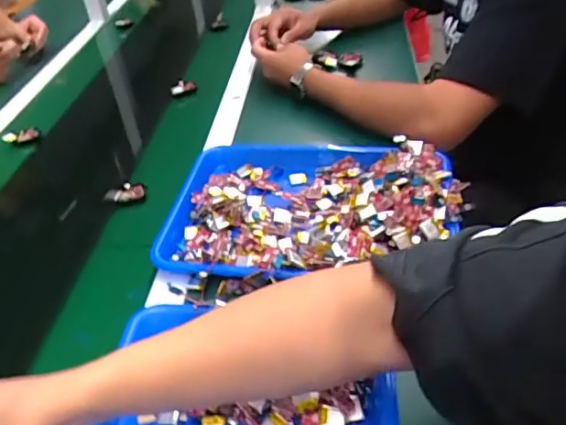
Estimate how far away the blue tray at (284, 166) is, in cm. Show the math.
Opposite edges: (152, 263), (391, 148)
Physical span ≈ 32.2 cm
Apparent span = √((391 - 152)² + (263 - 148)²) = 265 px
Focal length ≈ 520 px
Depth = focal length × physical span / apparent span = 520 × 32.2 / 265 = 63.2 cm
